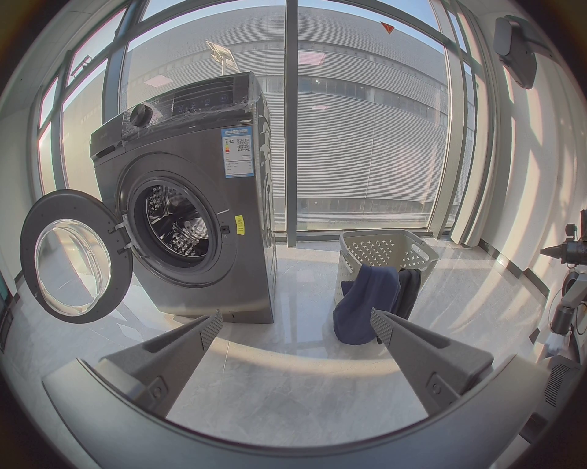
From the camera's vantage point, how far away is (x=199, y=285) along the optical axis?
1.649 ft

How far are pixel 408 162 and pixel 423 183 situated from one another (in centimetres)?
28.7

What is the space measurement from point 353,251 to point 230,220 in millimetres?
533

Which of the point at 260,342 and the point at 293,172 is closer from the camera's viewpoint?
the point at 260,342

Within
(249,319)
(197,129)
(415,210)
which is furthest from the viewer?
(415,210)

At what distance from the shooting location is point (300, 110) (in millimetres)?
888

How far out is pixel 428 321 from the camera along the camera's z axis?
57.0cm

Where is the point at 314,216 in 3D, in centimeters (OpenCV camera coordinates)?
(16.8, -14.6, 126.7)

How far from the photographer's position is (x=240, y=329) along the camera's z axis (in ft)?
1.972

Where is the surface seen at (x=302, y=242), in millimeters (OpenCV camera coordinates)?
(76, 62, 1253)

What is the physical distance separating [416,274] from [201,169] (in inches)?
27.53

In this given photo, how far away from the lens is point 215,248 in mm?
430

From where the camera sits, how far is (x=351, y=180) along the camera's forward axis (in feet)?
3.761

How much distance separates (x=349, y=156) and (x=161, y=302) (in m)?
1.440

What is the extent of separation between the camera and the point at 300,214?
1.253m

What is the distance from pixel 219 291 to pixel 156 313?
1.635 ft

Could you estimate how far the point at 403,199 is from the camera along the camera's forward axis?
49.14 inches

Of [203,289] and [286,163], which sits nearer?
[203,289]

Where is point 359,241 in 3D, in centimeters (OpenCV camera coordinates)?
(29.1, 3.0, 66.4)

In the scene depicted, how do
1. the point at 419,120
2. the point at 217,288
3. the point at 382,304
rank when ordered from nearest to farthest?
the point at 382,304 < the point at 217,288 < the point at 419,120

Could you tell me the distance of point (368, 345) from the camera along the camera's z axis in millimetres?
524

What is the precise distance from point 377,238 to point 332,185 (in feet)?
2.061

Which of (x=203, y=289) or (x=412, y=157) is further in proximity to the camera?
(x=412, y=157)
